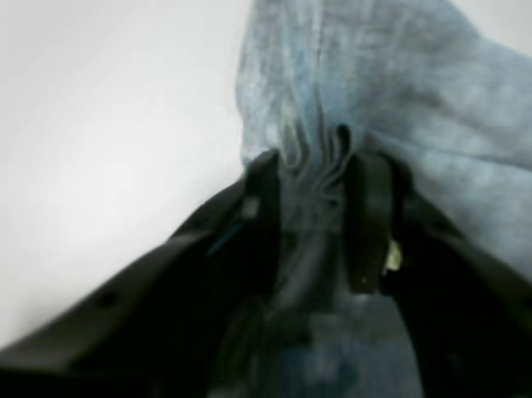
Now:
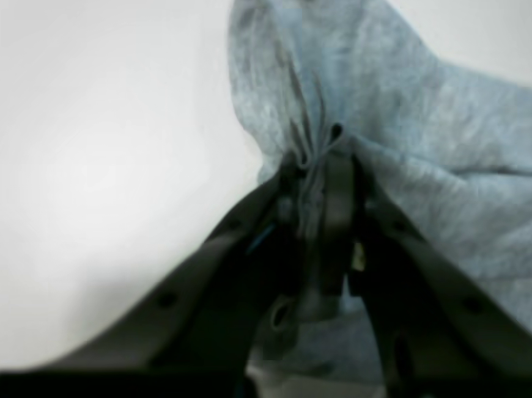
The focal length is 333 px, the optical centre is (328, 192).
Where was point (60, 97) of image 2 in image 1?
out of view
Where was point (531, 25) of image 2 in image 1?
out of view
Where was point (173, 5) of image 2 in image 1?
out of view
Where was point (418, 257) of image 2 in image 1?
on the gripper
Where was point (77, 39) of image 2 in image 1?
out of view
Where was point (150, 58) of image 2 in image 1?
out of view
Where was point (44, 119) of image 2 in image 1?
out of view
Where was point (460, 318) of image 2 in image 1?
on the gripper
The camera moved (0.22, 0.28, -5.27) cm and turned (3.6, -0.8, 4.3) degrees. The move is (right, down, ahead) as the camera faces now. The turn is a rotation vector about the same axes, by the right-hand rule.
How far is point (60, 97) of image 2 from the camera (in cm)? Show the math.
In image 1: out of view, so can't triangulate
Estimated depth ~ 12.1 cm
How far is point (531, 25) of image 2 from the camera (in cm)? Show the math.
In image 1: out of view, so can't triangulate
Estimated depth ~ 17.7 cm
